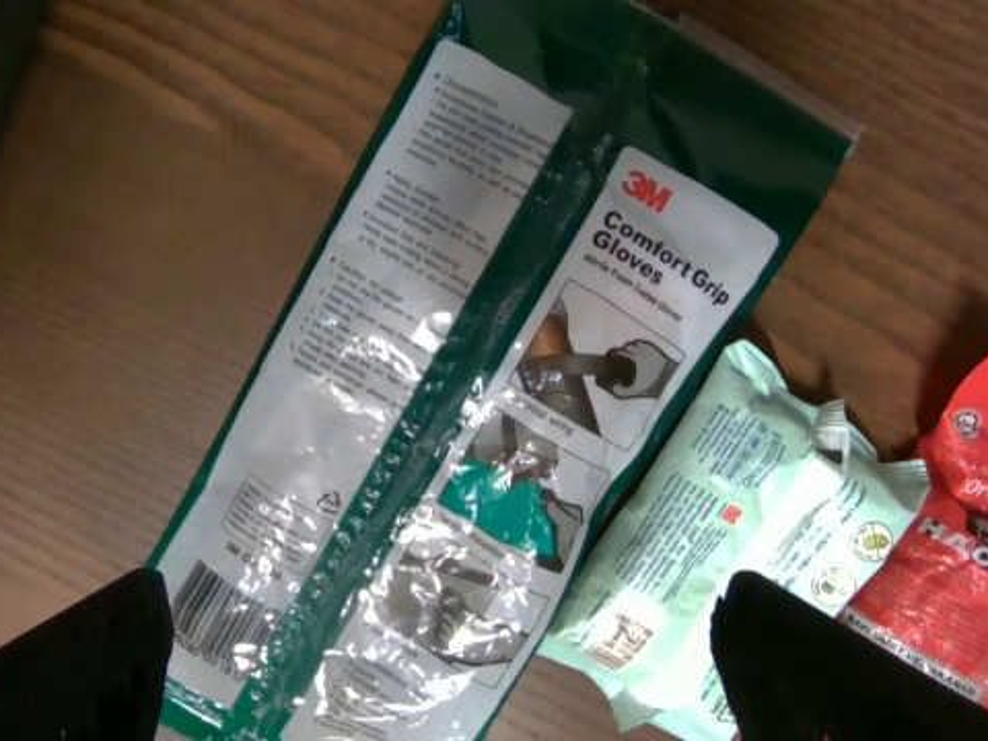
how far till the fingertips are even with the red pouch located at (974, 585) 0.085 metres.
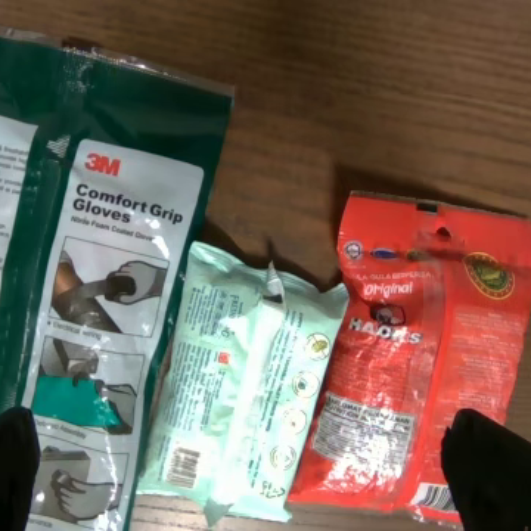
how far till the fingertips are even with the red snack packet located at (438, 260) 0.140 metres.
